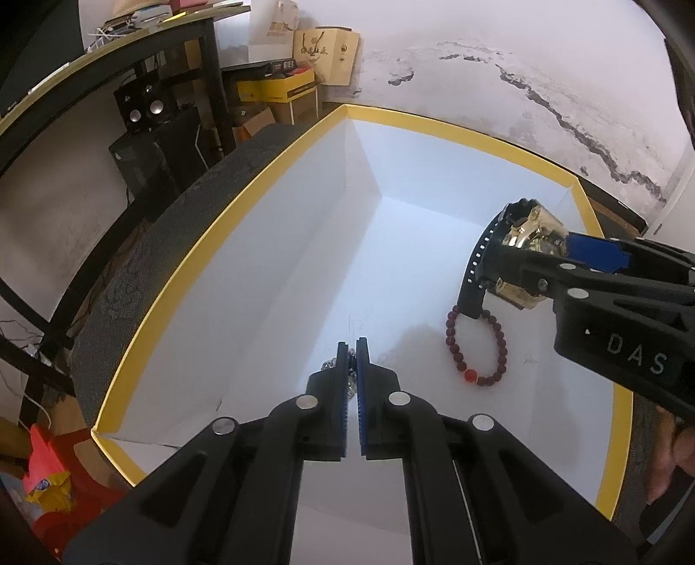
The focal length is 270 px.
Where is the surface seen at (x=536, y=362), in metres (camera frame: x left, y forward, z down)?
(-0.165, 0.184, 0.071)

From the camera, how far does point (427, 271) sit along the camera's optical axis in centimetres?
23.8

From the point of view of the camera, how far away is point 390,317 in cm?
21.3

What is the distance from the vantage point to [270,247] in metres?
0.186

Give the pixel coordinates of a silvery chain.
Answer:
(332, 364)

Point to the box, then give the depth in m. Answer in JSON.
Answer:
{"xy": [174, 278], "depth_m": 0.105}

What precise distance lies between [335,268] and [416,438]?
18.9 centimetres

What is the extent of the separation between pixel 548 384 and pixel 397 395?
7.57 inches

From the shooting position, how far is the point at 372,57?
3.480 ft

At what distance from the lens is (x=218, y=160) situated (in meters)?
0.878

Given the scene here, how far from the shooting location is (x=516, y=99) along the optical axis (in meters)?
0.959

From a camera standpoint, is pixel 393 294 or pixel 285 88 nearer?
pixel 393 294

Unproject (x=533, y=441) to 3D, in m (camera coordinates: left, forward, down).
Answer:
(-0.149, 0.147, 0.129)

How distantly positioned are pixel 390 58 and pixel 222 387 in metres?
1.570

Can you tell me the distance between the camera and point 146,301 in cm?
21.7

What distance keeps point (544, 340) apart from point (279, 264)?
0.248 meters

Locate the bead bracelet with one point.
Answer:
[478,343]

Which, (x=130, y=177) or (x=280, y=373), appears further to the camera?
(x=130, y=177)

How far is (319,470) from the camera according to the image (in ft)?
0.483

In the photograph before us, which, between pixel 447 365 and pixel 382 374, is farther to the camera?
pixel 447 365
